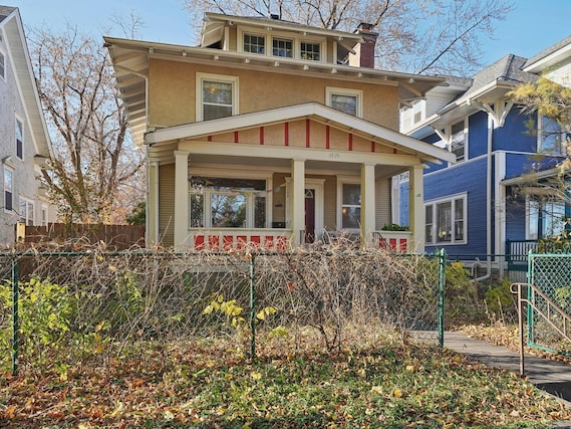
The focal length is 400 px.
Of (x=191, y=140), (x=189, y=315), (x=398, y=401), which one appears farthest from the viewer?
(x=191, y=140)

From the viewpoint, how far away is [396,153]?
10.6m

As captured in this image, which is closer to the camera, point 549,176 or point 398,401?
point 398,401

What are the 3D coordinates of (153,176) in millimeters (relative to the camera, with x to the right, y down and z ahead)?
(-3454, -995, 10423)

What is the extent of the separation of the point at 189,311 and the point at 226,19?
9.87 meters

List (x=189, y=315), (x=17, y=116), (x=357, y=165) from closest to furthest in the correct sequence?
1. (x=189, y=315)
2. (x=357, y=165)
3. (x=17, y=116)

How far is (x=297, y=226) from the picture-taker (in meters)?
9.66

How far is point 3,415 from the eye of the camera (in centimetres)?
384

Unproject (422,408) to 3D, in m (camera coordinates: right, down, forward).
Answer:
(1.43, 2.02, 4.19)

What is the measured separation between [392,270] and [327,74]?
26.9ft

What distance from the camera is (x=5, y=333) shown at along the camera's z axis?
470cm

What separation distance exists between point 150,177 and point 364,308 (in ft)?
23.3

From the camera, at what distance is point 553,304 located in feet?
17.1

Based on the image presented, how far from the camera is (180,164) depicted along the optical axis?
917 centimetres

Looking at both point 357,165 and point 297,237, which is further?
point 357,165

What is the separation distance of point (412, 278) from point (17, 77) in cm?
1783

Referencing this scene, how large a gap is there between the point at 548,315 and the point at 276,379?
176 inches

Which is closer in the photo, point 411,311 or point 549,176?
point 411,311

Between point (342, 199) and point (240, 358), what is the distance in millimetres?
8432

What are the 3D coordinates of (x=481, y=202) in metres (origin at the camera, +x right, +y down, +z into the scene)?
(6.97, -0.43, 14.35)

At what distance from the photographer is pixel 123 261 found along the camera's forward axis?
16.7 ft

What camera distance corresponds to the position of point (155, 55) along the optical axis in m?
10.8

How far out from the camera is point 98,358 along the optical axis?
193 inches
